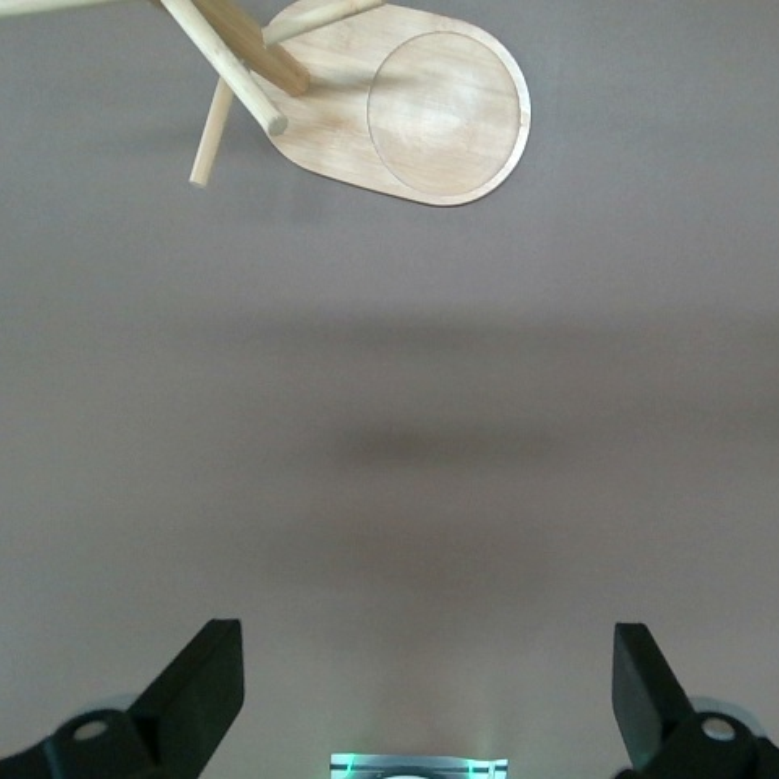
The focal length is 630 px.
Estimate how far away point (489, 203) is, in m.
0.517
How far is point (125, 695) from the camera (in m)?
0.656
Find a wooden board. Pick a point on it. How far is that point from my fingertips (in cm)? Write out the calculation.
Where the fingertips would meet: at (431, 634), depth ≈ 16.4 cm
Wooden board: at (413, 112), depth ≈ 48.9 cm
Ahead = object depth - fingertip depth = 48.9 - 16.4 = 32.5 cm
Right of the fingertips ≈ -3.5 cm
Down from the fingertips ≈ -28.4 cm
Distance = √(ahead² + right² + down²) = √(32.5² + (-3.5)² + (-28.4)²) = 43.3 cm
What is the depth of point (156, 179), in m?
0.507
